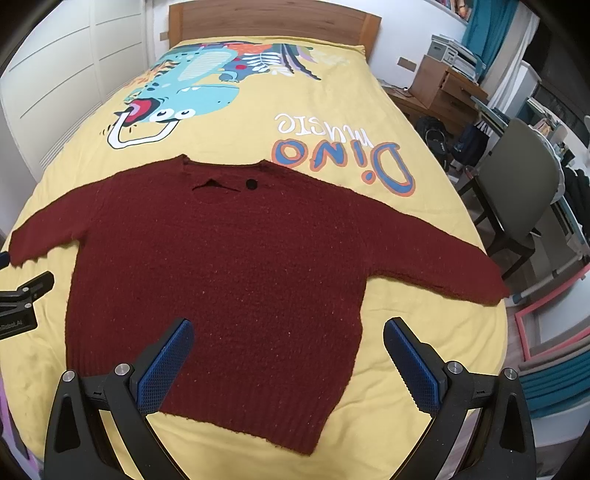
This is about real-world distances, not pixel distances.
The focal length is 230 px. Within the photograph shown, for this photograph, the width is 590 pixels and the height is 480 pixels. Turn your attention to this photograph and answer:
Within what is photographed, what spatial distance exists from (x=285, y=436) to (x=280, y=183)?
399 millimetres

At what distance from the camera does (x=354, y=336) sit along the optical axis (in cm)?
28.9

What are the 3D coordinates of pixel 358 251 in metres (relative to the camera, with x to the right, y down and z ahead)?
(0.109, -0.001, 0.355)

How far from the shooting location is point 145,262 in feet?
0.992

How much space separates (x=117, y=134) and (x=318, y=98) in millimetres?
696

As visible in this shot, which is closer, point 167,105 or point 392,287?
point 392,287

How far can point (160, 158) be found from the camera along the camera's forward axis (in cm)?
42.5

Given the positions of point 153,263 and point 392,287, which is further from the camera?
point 392,287

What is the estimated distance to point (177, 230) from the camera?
33.6cm

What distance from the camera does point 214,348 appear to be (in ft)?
0.862

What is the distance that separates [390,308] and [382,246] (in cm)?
10.7

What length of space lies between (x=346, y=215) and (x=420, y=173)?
1.117 ft

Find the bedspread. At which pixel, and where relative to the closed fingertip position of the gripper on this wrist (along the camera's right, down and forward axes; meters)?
(332, 110), offset (0.136, -0.507, 0.519)

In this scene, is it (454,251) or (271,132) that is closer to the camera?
(454,251)

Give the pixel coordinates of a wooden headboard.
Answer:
[273, 18]

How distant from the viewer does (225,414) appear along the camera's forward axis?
21.9 centimetres

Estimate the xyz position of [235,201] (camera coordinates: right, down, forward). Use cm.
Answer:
(-9.5, -8.6, 37.6)

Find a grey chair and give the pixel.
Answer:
(523, 192)

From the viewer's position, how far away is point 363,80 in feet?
3.107

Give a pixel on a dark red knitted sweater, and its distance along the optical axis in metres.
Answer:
(229, 266), 0.320 metres

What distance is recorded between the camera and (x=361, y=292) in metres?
0.326
